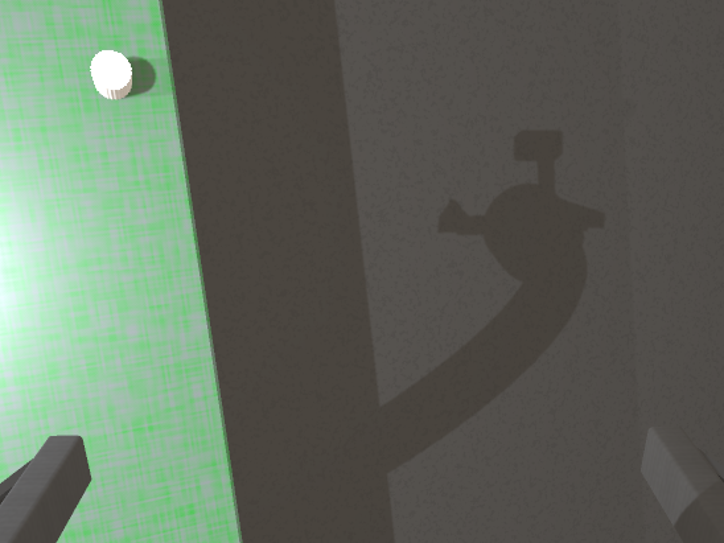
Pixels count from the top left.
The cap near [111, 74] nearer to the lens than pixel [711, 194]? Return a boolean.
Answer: True
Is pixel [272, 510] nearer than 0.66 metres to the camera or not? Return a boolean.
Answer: False
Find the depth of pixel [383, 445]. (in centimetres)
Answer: 119.4
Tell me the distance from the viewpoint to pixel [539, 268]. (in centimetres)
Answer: 127.0
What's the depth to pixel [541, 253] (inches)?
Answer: 50.0
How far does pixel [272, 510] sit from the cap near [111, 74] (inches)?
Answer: 36.6
